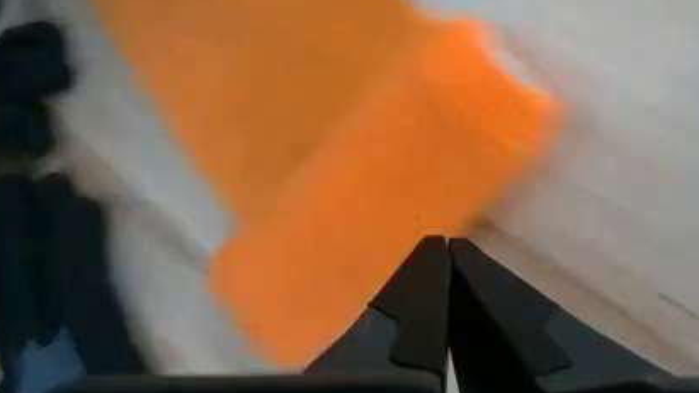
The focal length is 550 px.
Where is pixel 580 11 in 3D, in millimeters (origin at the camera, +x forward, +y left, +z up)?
(135, -60, 48)

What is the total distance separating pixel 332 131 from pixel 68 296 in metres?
0.138

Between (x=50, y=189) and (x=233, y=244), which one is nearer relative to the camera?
(x=233, y=244)

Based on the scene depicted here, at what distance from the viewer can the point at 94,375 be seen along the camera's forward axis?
233 millimetres

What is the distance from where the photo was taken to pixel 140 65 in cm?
22.6

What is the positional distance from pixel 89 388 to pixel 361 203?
134mm

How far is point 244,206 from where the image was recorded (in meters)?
0.201

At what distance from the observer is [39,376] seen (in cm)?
24.1

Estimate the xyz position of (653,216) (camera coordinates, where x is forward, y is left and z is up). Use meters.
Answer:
(0.130, -0.075, -0.005)

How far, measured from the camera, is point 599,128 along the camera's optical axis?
0.443 ft

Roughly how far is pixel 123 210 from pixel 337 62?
0.122 m

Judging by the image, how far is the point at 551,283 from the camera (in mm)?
146

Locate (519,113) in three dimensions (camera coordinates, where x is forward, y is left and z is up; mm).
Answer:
(142, -45, 22)

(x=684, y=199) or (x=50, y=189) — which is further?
(x=50, y=189)

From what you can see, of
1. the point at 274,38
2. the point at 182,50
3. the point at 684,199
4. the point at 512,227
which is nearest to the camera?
the point at 684,199

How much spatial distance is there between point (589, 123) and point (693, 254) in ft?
0.132

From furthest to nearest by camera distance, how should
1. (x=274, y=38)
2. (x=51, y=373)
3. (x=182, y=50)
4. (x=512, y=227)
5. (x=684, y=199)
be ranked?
(x=51, y=373) → (x=182, y=50) → (x=274, y=38) → (x=512, y=227) → (x=684, y=199)

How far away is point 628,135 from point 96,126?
0.696 ft

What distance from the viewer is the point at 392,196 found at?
164 millimetres

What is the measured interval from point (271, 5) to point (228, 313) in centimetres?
11.2

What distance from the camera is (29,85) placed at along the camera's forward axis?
24.5 centimetres

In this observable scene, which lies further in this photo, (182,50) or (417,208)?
(182,50)

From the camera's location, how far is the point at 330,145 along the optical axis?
174 mm
